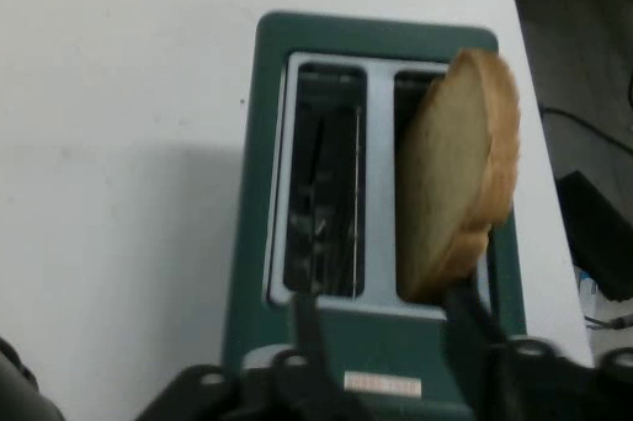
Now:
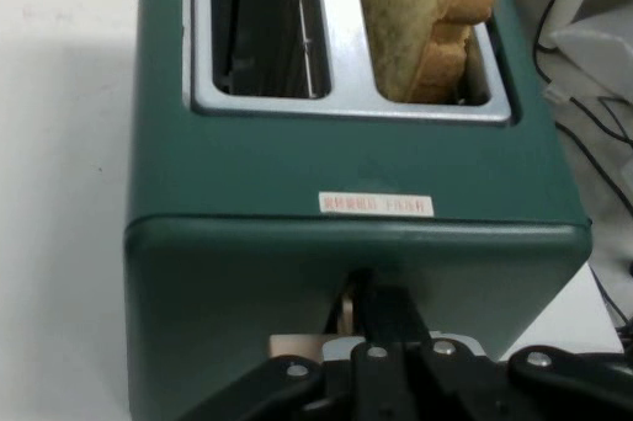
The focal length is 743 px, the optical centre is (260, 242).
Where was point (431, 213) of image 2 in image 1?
[419, 393]
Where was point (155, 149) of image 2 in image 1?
[241, 331]
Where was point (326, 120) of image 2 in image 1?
[358, 315]
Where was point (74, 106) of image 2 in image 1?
[189, 202]
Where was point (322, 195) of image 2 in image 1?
[346, 373]
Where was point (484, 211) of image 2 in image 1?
[457, 394]
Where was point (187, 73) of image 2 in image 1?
[267, 270]
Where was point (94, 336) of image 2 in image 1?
hidden
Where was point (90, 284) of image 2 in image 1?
[192, 355]
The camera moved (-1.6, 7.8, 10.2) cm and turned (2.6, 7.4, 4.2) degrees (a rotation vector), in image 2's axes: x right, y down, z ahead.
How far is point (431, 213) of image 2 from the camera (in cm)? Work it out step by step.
Match in image 1: (419, 393)
Lens distortion: small
Corrected for the turn = (419, 393) rotated by (-2.6, -7.4, -4.2) degrees = (334, 417)
Shift in y = 417 - 213 = 204 px
Pixels from centre = 417 - 242 = 175 px
Depth = (focal length * move down - pixels from centre * move ahead) / shift = (743 * 7.8 - 175 * 10.2) / 204 = (5795.4 - 1785) / 204 = 4010.4 / 204 = 19.7 cm
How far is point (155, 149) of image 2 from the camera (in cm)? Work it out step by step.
Match in image 1: (241, 331)
Lens distortion: small
Corrected for the turn = (241, 331) rotated by (-2.6, -7.4, -4.2) degrees = (152, 371)
Shift in y = 371 - 149 = 222 px
Pixels from centre = 371 - 242 = 129 px
Depth = (focal length * move down - pixels from centre * move ahead) / shift = (743 * 7.8 - 129 * 10.2) / 222 = (5795.4 - 1315.8) / 222 = 4479.6 / 222 = 20.2 cm
